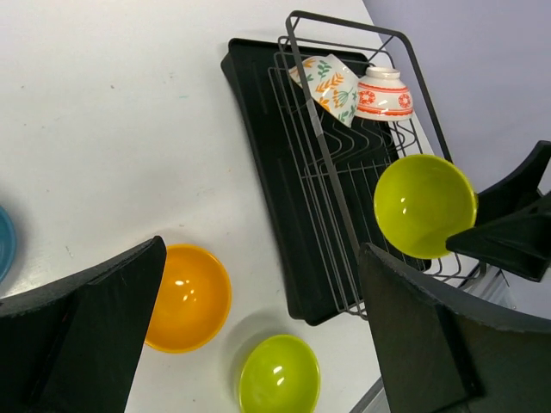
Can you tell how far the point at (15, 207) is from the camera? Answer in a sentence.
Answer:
Along the camera's viewing axis, the point at (15, 207) is 34.1 cm out.
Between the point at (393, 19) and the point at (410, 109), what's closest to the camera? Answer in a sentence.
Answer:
Comparing how far the point at (393, 19) and the point at (410, 109) are from the camera, the nearer is the point at (410, 109).
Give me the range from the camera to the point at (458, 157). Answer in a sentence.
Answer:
Seen from the camera, the point at (458, 157) lies at a depth of 77.3 cm.
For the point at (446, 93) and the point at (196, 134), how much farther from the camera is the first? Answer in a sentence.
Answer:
The depth gap between the point at (196, 134) and the farther point at (446, 93) is 27.1 cm.
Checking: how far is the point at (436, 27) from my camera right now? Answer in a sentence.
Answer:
The point at (436, 27) appears at a camera distance of 70.1 cm.
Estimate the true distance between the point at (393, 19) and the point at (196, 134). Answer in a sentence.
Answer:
The distance from the point at (393, 19) to the point at (196, 134) is 58.3 cm.
